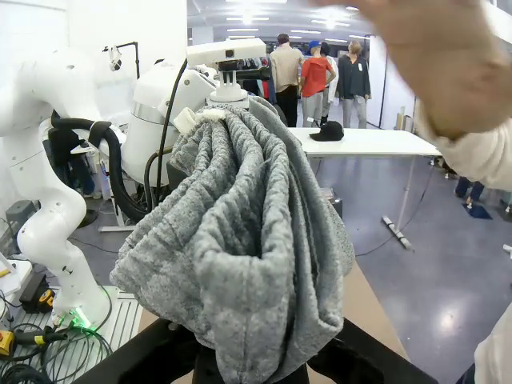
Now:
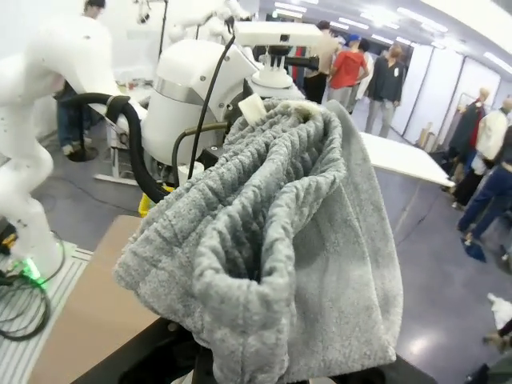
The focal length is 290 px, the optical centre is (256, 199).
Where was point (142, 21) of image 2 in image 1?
[116, 67]
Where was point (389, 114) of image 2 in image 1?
[362, 108]
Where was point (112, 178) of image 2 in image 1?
[118, 228]
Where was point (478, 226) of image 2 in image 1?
[474, 189]
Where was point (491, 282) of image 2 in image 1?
[502, 235]
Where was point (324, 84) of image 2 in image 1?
[296, 95]
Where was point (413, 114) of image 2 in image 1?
[384, 103]
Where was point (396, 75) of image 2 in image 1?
[361, 70]
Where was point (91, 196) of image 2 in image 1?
[101, 249]
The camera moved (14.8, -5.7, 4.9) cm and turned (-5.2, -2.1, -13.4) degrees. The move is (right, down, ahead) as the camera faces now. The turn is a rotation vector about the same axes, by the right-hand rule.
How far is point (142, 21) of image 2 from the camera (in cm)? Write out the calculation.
Same point in image 1: (116, 67)
Lens distortion: too large to triangulate
Depth ≈ 202.7 cm
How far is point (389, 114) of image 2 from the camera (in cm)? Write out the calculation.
Same point in image 1: (362, 108)
Lens distortion: too large to triangulate
Depth ≈ 399.8 cm
